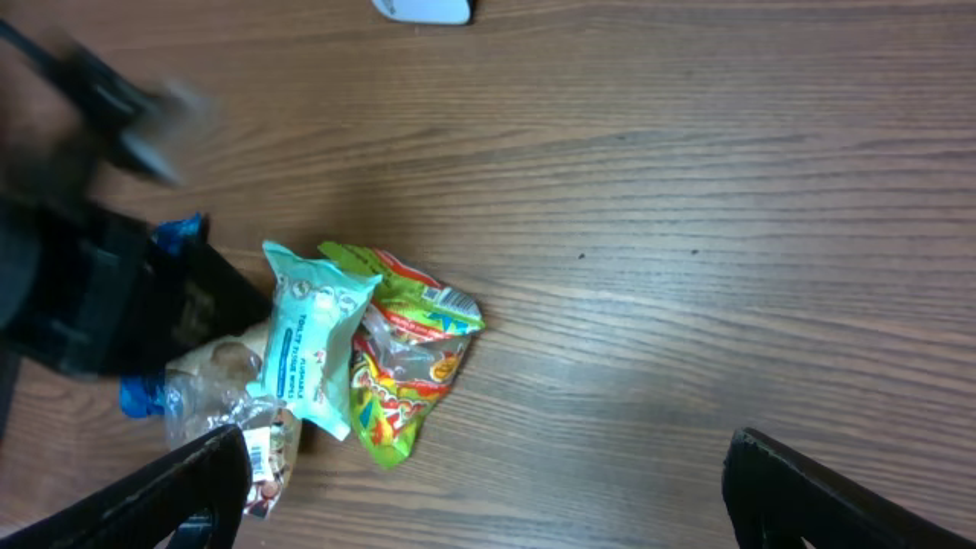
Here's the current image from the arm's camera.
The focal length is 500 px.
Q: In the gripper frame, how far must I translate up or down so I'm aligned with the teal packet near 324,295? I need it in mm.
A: down 76
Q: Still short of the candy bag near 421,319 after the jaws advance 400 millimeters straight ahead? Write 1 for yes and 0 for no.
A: 0
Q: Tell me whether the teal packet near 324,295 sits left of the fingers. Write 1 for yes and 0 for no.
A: 1
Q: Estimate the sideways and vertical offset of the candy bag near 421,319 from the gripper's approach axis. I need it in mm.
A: left 45; down 106
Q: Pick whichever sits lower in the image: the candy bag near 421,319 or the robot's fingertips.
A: the robot's fingertips
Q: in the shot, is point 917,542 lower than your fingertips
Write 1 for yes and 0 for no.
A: 1
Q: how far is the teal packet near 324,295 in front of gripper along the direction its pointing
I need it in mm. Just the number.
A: 213
